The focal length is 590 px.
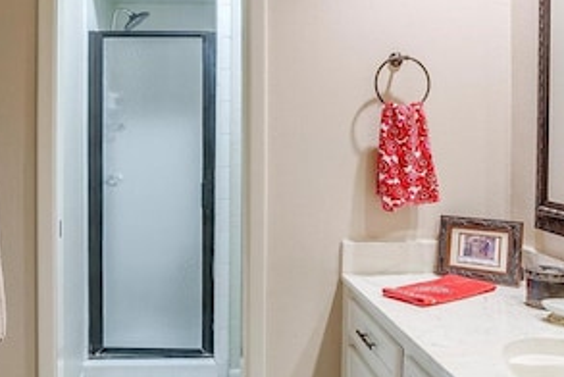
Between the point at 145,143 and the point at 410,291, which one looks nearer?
the point at 410,291

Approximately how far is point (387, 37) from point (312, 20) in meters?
0.27

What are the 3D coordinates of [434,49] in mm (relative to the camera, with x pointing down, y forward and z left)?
(-485, 2116, -508)

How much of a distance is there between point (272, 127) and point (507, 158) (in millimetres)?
814

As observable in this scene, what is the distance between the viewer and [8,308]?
1950mm

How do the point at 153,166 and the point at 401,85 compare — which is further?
the point at 153,166

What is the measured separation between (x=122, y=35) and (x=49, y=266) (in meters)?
1.68

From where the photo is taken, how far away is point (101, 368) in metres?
3.05

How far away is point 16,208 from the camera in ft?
6.29

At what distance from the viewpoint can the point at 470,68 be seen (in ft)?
7.03

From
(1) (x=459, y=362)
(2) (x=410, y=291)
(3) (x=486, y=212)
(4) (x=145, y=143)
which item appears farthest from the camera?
(4) (x=145, y=143)

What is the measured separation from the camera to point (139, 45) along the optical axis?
322cm

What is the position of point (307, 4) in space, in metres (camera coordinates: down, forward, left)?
(-0.63, 2.02, -0.08)

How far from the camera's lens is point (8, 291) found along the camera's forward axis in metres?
1.93

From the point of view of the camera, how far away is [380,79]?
2095 mm

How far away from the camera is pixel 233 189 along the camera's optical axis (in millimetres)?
3259

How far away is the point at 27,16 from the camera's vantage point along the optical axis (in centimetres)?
187

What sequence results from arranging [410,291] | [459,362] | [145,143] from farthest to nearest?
[145,143] → [410,291] → [459,362]

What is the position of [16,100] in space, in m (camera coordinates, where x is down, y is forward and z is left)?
(-0.30, 1.89, 0.90)

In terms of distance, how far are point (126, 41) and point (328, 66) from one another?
62.9 inches

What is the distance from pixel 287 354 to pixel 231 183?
4.33ft

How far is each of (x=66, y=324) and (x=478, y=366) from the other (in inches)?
70.9

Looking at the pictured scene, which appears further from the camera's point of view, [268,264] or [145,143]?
[145,143]
